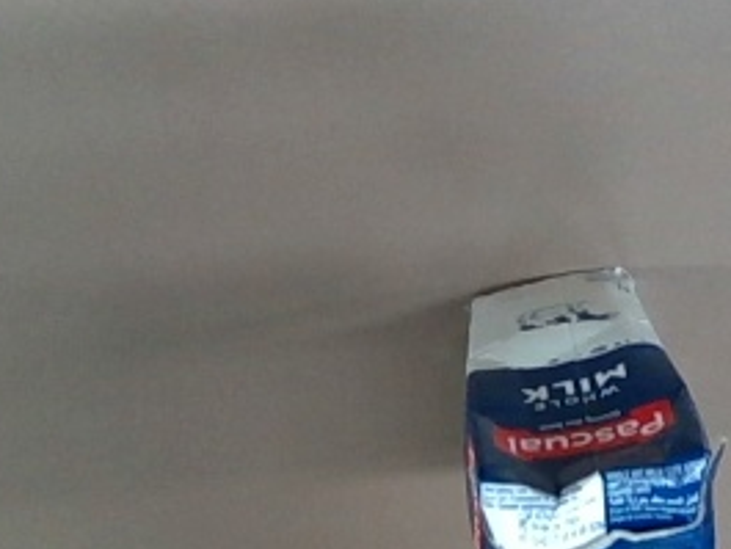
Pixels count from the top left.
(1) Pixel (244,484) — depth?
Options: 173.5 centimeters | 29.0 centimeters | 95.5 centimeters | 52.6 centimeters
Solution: 52.6 centimeters
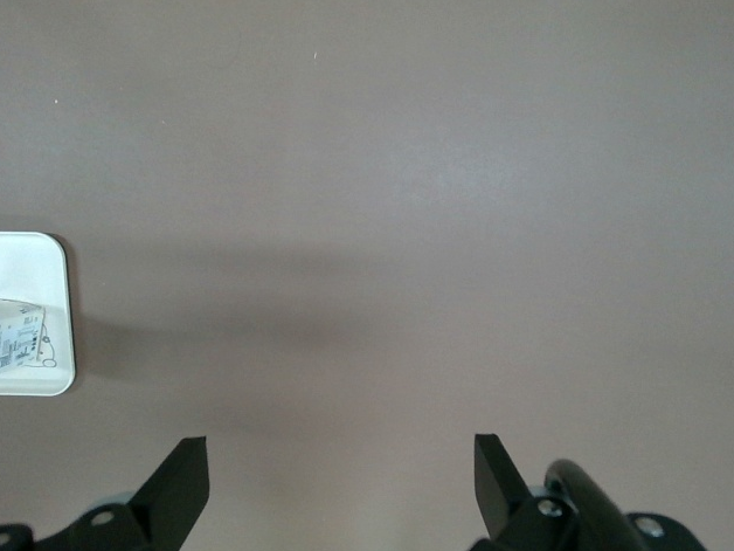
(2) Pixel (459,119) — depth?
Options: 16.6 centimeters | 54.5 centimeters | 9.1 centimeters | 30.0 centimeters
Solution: 54.5 centimeters
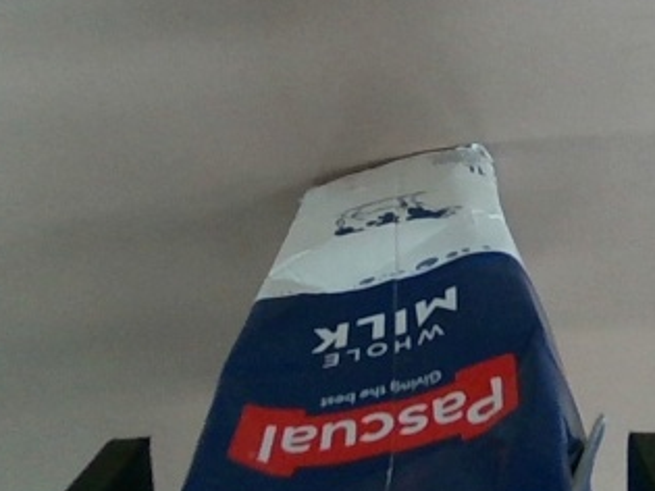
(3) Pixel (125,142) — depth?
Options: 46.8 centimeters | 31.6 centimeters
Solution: 31.6 centimeters
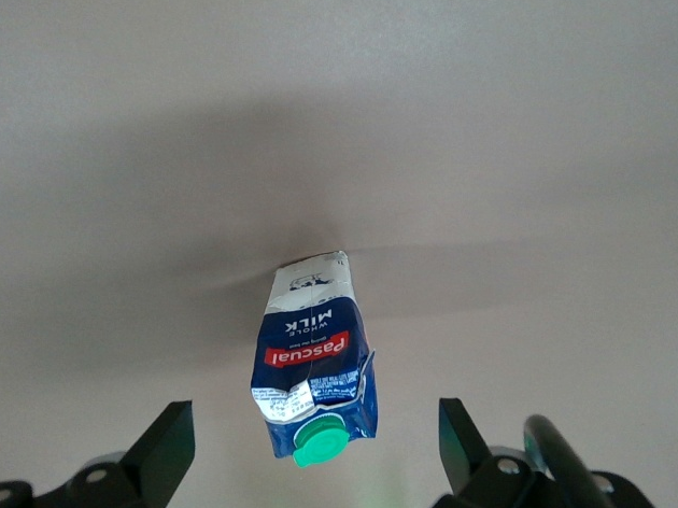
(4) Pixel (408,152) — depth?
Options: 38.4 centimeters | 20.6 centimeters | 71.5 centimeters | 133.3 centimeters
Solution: 38.4 centimeters
